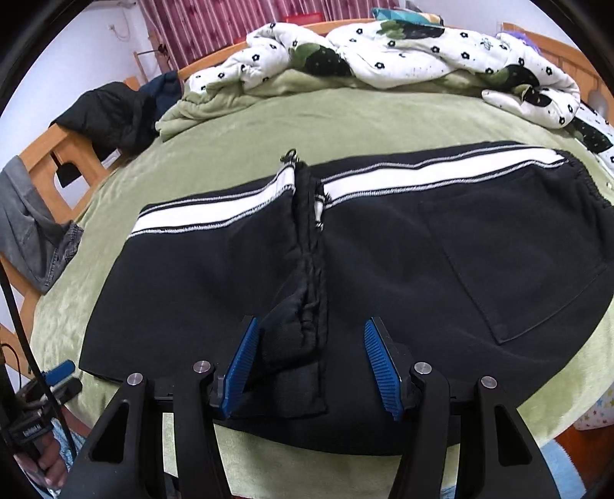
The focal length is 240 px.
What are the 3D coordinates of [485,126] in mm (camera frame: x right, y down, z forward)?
(341, -266, 314)

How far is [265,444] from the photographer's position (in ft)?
0.405

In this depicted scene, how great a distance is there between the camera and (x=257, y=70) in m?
0.537

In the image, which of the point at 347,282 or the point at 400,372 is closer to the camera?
the point at 400,372

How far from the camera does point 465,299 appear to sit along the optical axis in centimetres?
14.2

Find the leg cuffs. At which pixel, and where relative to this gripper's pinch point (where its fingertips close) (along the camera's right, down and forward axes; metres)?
[302,299], offset (-0.007, -0.013, 0.016)

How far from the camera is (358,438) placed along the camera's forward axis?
0.099 metres

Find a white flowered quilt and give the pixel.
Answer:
[383, 53]

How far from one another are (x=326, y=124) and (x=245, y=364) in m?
0.430

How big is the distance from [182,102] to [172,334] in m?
0.899

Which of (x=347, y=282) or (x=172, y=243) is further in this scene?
(x=172, y=243)

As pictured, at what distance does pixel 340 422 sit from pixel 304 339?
0.052m

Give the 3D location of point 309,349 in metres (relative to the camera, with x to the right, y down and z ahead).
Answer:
(-0.001, 0.048, 0.125)

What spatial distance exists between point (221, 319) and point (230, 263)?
0.154 ft

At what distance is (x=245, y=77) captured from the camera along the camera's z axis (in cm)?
56.0

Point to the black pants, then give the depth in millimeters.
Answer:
(403,268), 171 millimeters

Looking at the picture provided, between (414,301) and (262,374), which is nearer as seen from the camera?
(262,374)

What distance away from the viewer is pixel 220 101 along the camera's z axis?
2.011ft

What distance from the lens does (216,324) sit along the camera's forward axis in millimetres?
159

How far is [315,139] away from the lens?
0.357 meters
